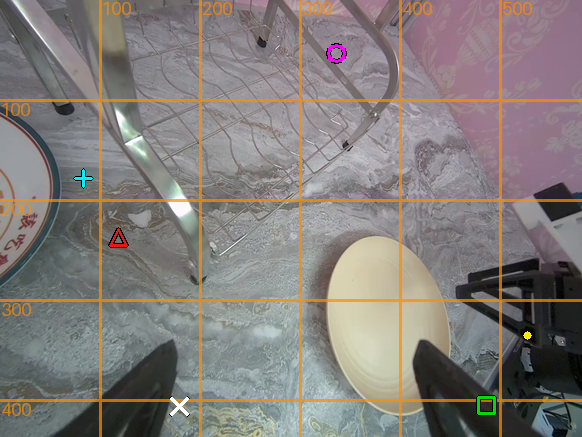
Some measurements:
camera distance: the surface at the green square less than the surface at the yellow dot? yes
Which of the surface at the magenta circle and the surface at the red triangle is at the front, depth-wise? the surface at the red triangle
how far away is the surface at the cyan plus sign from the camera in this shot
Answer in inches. 10.1 inches
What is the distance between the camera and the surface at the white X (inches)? 8.9 inches
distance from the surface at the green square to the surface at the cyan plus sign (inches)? 13.4 inches
